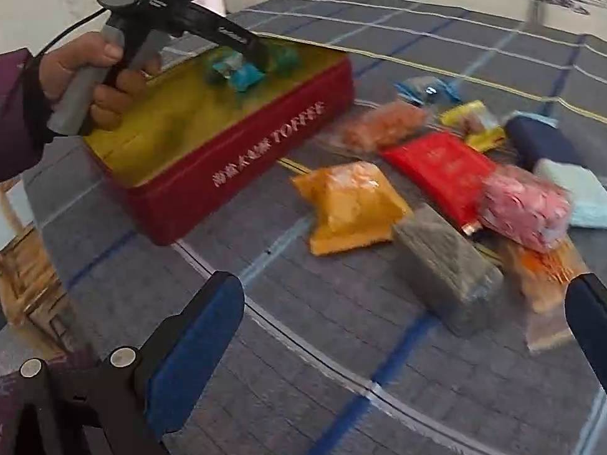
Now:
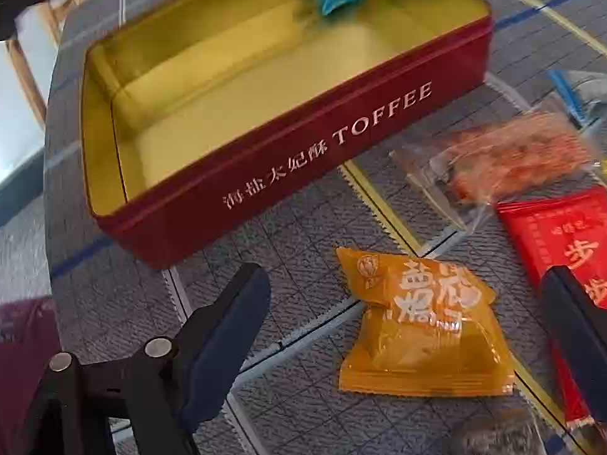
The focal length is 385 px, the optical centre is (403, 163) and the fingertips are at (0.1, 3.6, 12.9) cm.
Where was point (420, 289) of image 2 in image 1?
[343, 170]
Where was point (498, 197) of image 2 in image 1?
[377, 143]
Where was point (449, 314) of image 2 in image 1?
[363, 179]
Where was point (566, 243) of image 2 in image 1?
[425, 153]
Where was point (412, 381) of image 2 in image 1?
[357, 237]
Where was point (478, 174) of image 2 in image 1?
[362, 134]
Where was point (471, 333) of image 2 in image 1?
[382, 191]
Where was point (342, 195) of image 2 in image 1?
[284, 173]
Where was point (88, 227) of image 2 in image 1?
[99, 240]
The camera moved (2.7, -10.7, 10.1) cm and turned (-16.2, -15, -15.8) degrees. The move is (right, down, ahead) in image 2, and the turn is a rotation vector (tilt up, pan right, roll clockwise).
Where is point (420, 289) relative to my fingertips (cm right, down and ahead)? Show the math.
Same point in image 1: (343, 170)
Lens distortion: small
Without the rotation = (343, 170) rotated by (16.2, 15, 15.8) degrees = (459, 57)
Disparity in y = 57 − 289 = -232 px
Pixels from centre = 57 − 163 = -106 px
Depth = (focal length × move down − pixels from centre × move ahead) / disparity = (385 × (-10.7) − (-106) × 10.1) / (-232) = (-4119.5 − (-1070.6)) / (-232) = -3048.9 / (-232) = 13.1 cm
Right of the camera = (x − centre x) × depth / focal length = (420 − 403) × 13.1 / 385 = 0.6 cm
Down from the camera = (y − centre y) × depth / focal length = (289 − 163) × 13.1 / 385 = 4.3 cm
From the fingertips = (right, down, depth) − fingertips = (0.6, 4.3, 13.1) − (0.1, 3.6, 12.9) = (0.5, 0.7, 0.2) cm
Is that point where the fingertips would close? yes
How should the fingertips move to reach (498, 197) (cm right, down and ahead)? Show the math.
Same point in image 1: (377, 143)
Lens distortion: small
Without the rotation = (377, 143) rotated by (16.2, 15, 15.8) degrees = (503, 36)
Disparity in y = 36 − 197 = -161 px
Pixels from centre = 36 − 163 = -127 px
Depth = (focal length × move down − pixels from centre × move ahead) / disparity = (385 × (-10.7) − (-127) × 10.1) / (-161) = (-4119.5 − (-1282.7)) / (-161) = -2836.8 / (-161) = 17.6 cm
Right of the camera = (x − centre x) × depth / focal length = (498 − 403) × 17.6 / 385 = 4.3 cm
Down from the camera = (y − centre y) × depth / focal length = (197 − 163) × 17.6 / 385 = 1.6 cm
From the fingertips = (right, down, depth) − fingertips = (4.3, 1.6, 17.6) − (0.1, 3.6, 12.9) = (4.2, -2.0, 4.7) cm
Is that point where the fingertips would close? no
